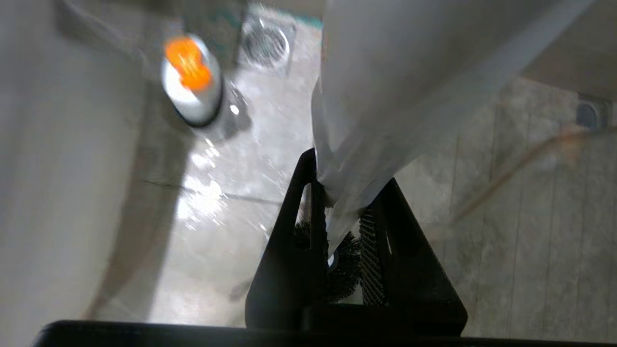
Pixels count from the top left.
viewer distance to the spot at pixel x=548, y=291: 0.628 meters
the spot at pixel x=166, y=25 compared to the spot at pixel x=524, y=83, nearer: the spot at pixel x=166, y=25
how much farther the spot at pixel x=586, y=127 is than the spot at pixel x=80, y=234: 0.199 meters
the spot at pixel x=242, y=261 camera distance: 0.555 meters
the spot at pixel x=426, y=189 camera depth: 0.607 meters
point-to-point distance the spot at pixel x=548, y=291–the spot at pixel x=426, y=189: 0.343 meters
